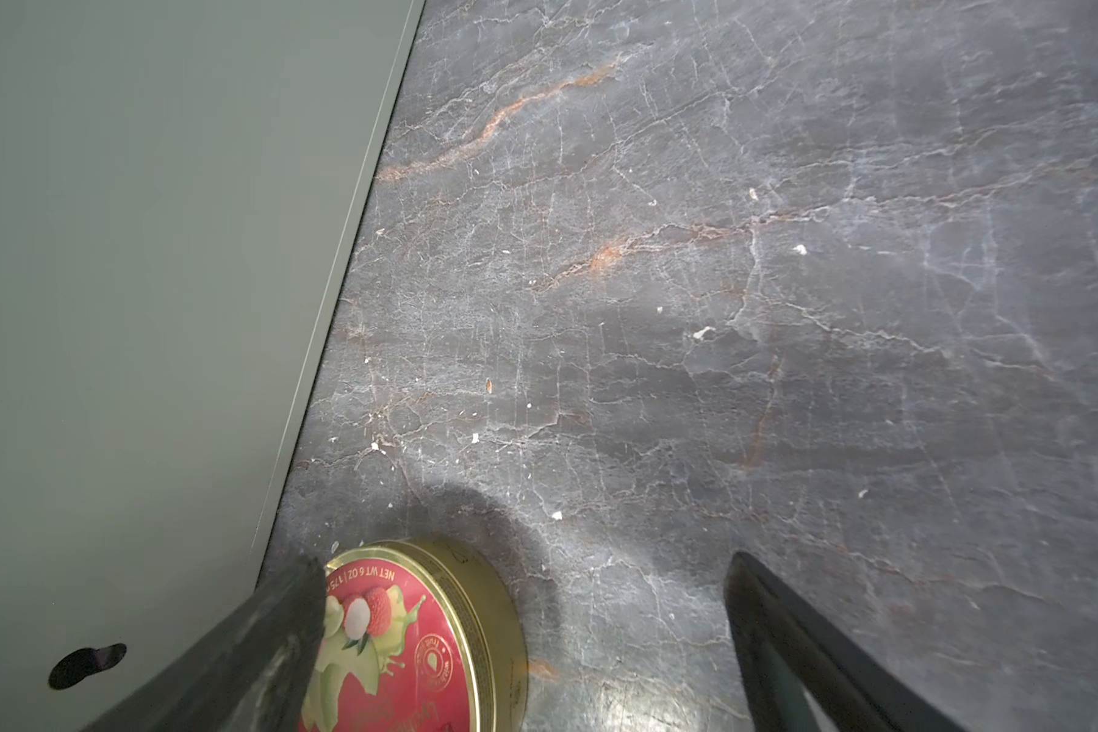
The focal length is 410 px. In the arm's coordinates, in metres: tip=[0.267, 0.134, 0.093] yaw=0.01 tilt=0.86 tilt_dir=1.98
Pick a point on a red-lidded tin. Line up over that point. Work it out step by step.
Red-lidded tin: pixel (417, 640)
Spot straight below the gripper: (604, 540)
Offset right in the picture ≈ -0.061 m
Offset up in the picture ≈ -0.029 m
Picture right, in the arm's axes = (cos(yaw), sin(yaw)) = (cos(0.01), sin(0.01)) = (1.000, 0.010)
Picture up, in the arm's axes = (-sin(yaw), cos(yaw)) = (-0.010, 1.000)
Move = offset right × picture right + offset up × picture up = -0.061 × (1.000, 0.010) + (-0.029) × (-0.010, 1.000) = (-0.061, -0.030) m
Goal = tip + move = (0.267, 0.134) + (-0.061, -0.030) = (0.206, 0.104) m
Distance to move = √((-0.061)² + (-0.030)²) = 0.068 m
Lined up before moving (within 0.02 m)? 0.068 ≥ 0.02, so no
